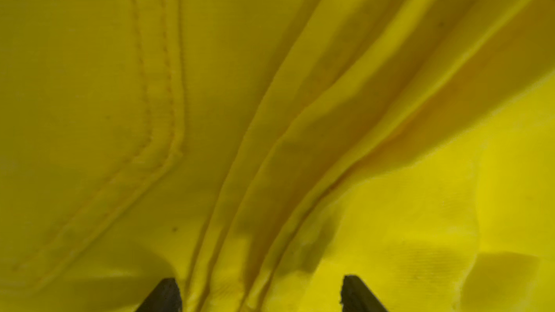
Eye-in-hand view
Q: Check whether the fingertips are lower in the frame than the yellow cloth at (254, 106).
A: yes
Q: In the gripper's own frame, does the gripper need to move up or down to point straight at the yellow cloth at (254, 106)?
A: up
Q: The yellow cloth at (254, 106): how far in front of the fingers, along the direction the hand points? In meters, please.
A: 0.012 m
